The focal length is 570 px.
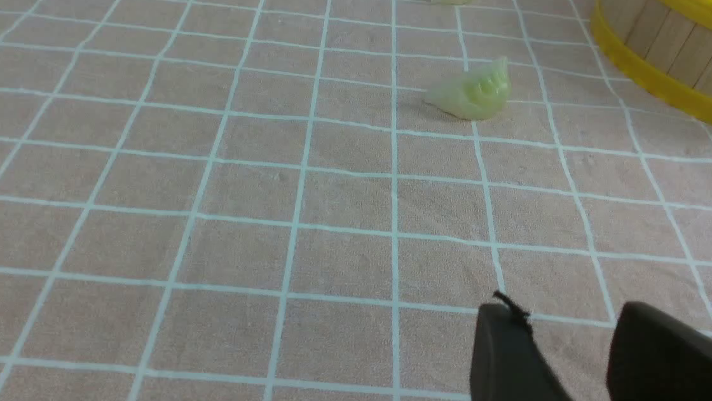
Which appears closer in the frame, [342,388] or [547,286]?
[342,388]

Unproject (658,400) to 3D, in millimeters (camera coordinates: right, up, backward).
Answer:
(51, -34, -98)

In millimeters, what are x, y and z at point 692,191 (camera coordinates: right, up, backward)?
(187, 5, -326)

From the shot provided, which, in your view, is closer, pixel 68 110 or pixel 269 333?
pixel 269 333

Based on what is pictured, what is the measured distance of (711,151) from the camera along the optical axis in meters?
0.353

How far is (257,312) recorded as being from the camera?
0.239m

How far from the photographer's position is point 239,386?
0.217m

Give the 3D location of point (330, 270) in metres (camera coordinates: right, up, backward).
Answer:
(-0.011, -0.032, -0.258)

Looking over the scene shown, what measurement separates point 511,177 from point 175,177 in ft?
0.582

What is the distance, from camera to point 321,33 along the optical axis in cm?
39.6

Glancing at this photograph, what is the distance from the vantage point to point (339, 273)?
0.846 ft

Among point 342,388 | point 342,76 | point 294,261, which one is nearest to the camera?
point 342,388

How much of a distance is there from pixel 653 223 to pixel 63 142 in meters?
0.309

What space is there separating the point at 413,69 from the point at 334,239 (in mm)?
157

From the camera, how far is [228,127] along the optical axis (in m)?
0.317

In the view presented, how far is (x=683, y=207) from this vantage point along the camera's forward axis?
0.316 metres

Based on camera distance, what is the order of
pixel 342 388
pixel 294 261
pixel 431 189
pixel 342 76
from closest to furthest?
pixel 342 388 → pixel 294 261 → pixel 431 189 → pixel 342 76

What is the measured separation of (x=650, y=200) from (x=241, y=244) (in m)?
0.219

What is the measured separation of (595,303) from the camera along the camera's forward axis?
0.866 ft

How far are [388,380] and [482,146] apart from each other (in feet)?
0.518

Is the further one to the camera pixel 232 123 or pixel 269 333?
pixel 232 123

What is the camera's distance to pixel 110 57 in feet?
1.144

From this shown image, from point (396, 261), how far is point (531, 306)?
2.48 inches
